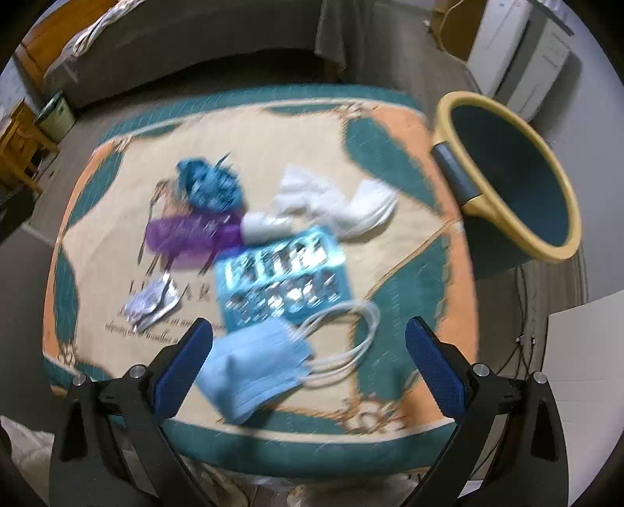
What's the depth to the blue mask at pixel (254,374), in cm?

13.7 cm

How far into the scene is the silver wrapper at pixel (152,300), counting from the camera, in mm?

169 mm

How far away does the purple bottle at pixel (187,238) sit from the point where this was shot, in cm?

16.8 cm

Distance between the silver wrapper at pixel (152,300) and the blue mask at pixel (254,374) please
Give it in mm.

109 mm

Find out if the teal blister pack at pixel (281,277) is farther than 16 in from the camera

no

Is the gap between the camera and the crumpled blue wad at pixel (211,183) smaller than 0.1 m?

no

